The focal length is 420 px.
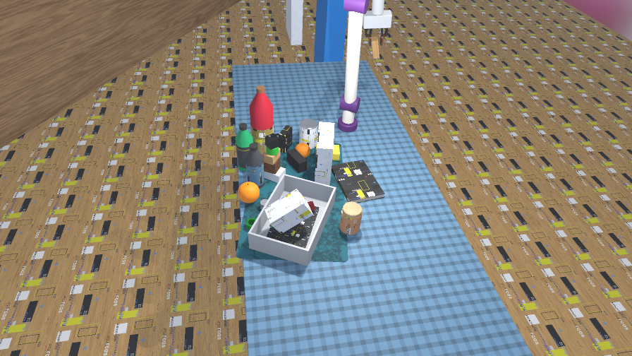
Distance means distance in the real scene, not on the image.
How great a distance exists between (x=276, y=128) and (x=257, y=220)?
2.018ft

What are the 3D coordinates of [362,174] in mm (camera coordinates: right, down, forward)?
(182, -12, 1611)

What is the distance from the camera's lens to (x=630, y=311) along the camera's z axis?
7.263 ft

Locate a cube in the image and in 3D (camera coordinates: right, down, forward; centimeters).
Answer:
[271,142], at (-15.6, -12.6, 147.0)

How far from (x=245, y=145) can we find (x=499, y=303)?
994 mm

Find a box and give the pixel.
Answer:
(324, 152)

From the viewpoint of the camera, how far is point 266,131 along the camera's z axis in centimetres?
157.4

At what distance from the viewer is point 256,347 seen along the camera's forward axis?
43.44 inches

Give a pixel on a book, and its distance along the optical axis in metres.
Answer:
(357,181), 1.579 metres

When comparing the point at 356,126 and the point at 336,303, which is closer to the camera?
the point at 336,303

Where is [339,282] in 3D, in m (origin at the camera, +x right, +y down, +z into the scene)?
(0.072, 0.319, 1.265)

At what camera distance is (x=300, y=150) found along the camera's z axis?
165.7cm

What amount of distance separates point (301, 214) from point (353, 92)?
643 millimetres

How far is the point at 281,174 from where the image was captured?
1.572 meters

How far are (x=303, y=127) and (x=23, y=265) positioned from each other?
1766 mm

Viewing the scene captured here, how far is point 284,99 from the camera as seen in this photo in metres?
2.022

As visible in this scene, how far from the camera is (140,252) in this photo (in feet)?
7.688

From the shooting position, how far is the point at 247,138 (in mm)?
1531
